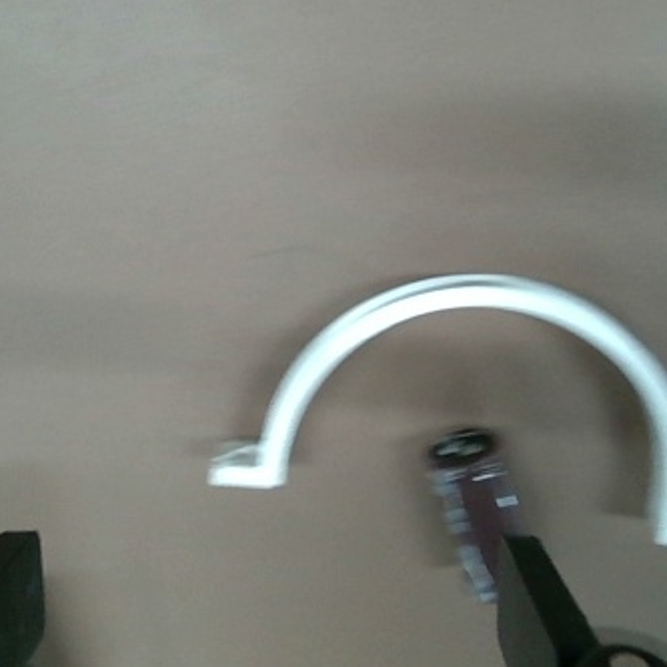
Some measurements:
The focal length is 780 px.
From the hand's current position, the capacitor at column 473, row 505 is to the right.
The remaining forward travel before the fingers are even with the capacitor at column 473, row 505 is five inches.
